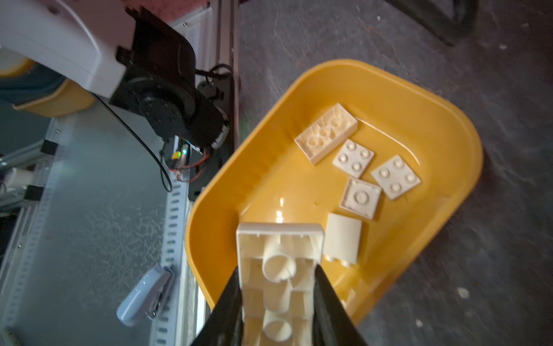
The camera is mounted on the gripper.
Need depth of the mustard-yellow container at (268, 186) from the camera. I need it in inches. 9.7 inches
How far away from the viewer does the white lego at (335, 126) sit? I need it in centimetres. 22.1 centimetres
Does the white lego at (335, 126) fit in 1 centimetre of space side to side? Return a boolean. false
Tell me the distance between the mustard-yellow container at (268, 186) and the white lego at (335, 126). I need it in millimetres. 105 millimetres
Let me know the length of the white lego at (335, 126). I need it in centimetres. 6.4 centimetres
